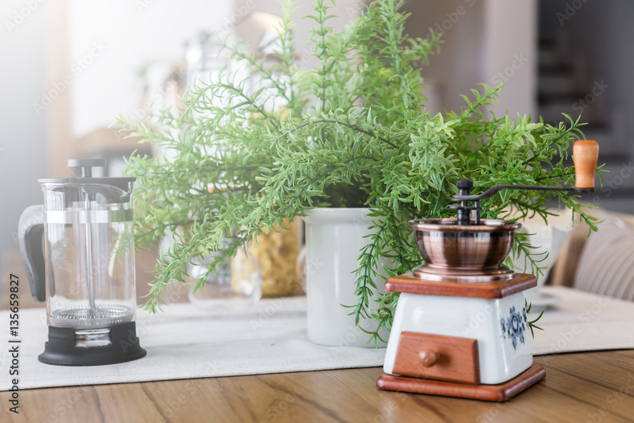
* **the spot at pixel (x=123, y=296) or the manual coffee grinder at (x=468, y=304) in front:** The manual coffee grinder at (x=468, y=304)
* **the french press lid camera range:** 80.8 cm
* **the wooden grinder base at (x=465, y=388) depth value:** 71.3 cm
